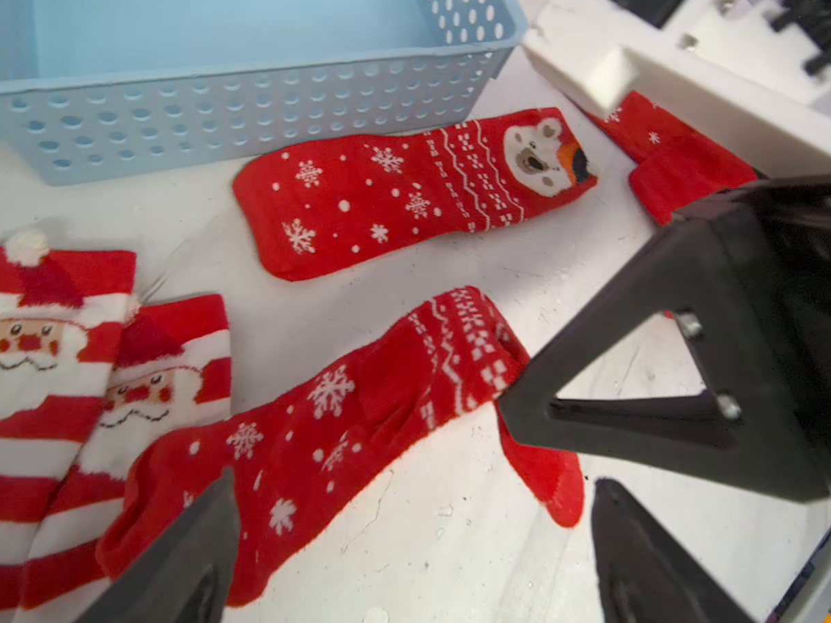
If the robot picked up the matching sock at pixel [676, 183] and carried it over to the blue basket at pixel [173, 3], would it move up or down in the image?
a) down
b) up
b

If the matching sock at pixel [676, 183] stays put, does the gripper need to shift left to align with it?
a) No
b) Yes
a

Is the snowflake sock at pixel [347, 200] placed to the right of the hand?
a) Yes
b) No
b

Tell me if the gripper is on the right or left side of the blue basket at pixel [173, 3] as shown in the photo.
a) left
b) right
b

